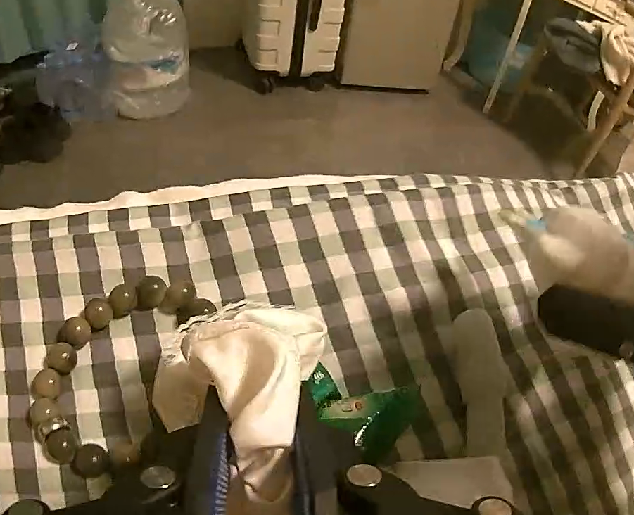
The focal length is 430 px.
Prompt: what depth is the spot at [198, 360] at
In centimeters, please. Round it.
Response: Roughly 11 centimeters.

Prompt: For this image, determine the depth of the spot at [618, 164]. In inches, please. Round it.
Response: About 54 inches from the camera.

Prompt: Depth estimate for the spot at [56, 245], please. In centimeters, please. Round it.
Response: It's roughly 16 centimeters from the lens.

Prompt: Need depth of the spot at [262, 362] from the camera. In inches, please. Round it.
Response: It's 4 inches away.

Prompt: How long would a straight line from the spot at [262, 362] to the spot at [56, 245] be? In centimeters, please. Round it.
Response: roughly 11 centimeters

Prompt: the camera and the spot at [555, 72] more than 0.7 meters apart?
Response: yes

